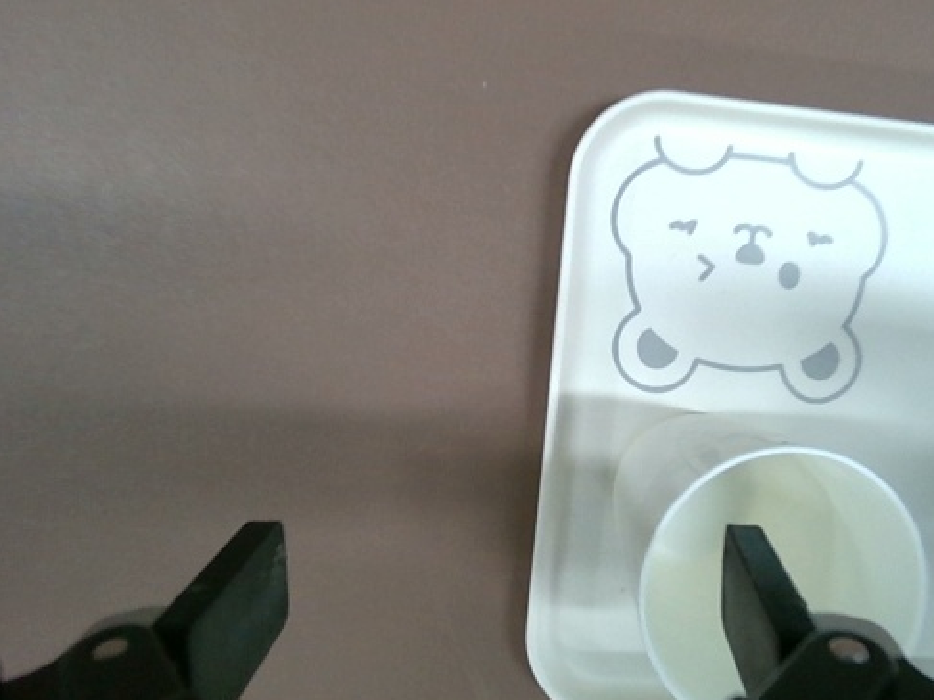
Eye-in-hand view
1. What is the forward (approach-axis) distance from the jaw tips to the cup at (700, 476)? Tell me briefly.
Close to 0.7 inches.
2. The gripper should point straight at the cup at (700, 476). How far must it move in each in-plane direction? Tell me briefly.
Move 1.9 inches to the right and 0.5 inches up to align with the cup at (700, 476).
